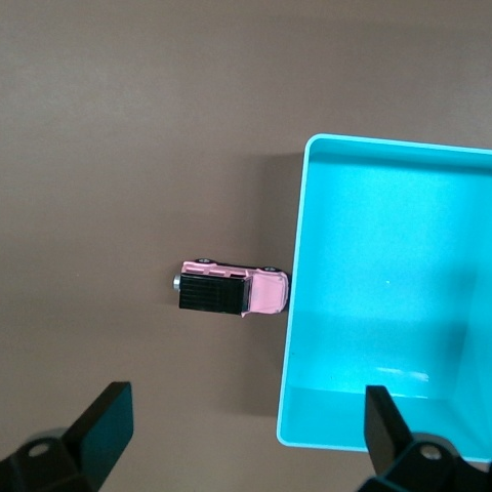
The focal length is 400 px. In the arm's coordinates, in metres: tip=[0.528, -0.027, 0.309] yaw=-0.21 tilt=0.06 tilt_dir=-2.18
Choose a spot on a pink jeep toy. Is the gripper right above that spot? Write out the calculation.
Pink jeep toy: pixel (210, 286)
Going straight down, the gripper lands at: (272, 251)
Gap right in the image ≈ -0.071 m
Gap up in the image ≈ -0.032 m
Image right, in the arm's axes = (cos(yaw), sin(yaw)) = (cos(-0.21), sin(-0.21)) = (0.978, -0.208)
Image up, in the arm's axes = (-sin(yaw), cos(yaw)) = (0.208, 0.978)
Move = gap right * image right + gap up * image up = -0.071 * (0.978, -0.208) + (-0.032) * (0.208, 0.978) = (-0.076, -0.017) m
New position = tip + move = (0.528, -0.027) + (-0.076, -0.017) = (0.452, -0.044) m
Distance to move = sqrt((-0.076)^2 + (-0.017)^2) = 0.078 m
Lined up (within 0.02 m)? 0.078 >= 0.02, so no
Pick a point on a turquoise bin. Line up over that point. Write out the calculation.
Turquoise bin: pixel (422, 238)
Going straight down, the gripper lands at: (272, 251)
Gap right in the image ≈ 0.182 m
Gap up in the image ≈ 0.014 m
Image right, in the arm's axes = (cos(yaw), sin(yaw)) = (cos(-0.21), sin(-0.21)) = (0.978, -0.208)
Image up, in the arm's axes = (-sin(yaw), cos(yaw)) = (0.208, 0.978)
Move = gap right * image right + gap up * image up = 0.182 * (0.978, -0.208) + 0.014 * (0.208, 0.978) = (0.181, -0.024) m
New position = tip + move = (0.528, -0.027) + (0.181, -0.024) = (0.709, -0.051) m
Distance to move = sqrt(0.181^2 + (-0.024)^2) = 0.183 m
Lined up to begin with (within 0.02 m)? 0.183 >= 0.02, so no
